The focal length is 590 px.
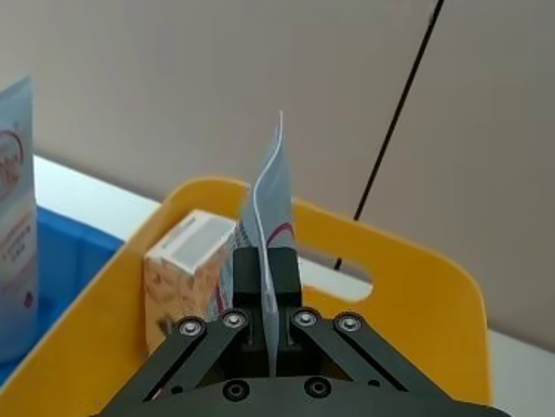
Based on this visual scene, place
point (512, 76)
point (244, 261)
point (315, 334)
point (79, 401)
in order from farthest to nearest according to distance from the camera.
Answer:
point (512, 76), point (79, 401), point (244, 261), point (315, 334)

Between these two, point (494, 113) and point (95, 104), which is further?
point (95, 104)

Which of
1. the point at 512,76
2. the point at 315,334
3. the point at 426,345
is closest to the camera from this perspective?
the point at 315,334

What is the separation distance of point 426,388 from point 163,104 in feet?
1.212

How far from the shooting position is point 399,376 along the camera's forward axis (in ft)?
0.442

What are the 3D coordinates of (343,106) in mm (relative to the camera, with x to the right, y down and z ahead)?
(46, -72, 408)

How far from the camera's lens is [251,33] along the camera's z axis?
0.402 m

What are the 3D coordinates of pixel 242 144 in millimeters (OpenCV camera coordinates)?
(-28, -50, 452)

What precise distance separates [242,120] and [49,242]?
169mm

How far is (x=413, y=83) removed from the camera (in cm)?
38.4

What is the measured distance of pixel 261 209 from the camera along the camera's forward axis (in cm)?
17.3

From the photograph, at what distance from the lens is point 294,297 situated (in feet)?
0.530

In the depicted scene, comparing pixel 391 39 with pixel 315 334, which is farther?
pixel 391 39

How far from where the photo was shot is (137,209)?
19.53 inches

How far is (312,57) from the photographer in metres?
0.396

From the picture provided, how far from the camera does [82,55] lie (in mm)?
458

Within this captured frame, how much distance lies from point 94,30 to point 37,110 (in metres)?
0.109

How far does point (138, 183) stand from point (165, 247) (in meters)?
0.191

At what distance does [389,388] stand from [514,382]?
333 mm

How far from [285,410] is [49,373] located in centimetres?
16.5

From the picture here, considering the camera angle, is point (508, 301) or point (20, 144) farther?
point (508, 301)

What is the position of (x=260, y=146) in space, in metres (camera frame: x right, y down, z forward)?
(-0.014, -0.048, 0.447)

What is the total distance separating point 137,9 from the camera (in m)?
0.421
